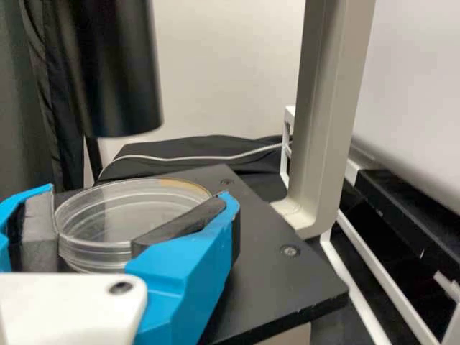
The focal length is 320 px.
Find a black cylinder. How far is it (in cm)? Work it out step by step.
Location: (106, 35)
Endpoints: (66, 70), (157, 60)
Size in pixels = sqrt((157 - 66)^2 + (70 - 60)^2) = 92 px
Real size: about 4.1 cm
Distance from the camera = focal length * real size / size in pixels = 320 * 4.1 / 92 = 14.3 cm
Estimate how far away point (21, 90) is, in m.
0.79
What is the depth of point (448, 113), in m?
0.24
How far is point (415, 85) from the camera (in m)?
0.26
